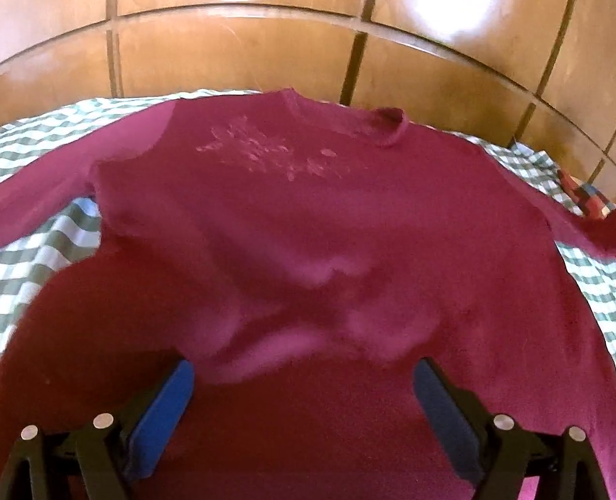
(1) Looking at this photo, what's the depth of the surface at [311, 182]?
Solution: 0.198 metres
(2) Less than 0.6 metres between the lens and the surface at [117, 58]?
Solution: yes
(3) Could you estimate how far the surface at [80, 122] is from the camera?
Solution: 0.286 metres
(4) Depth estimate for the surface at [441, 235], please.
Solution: 0.197 metres
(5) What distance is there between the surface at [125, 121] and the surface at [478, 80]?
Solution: 0.550 metres
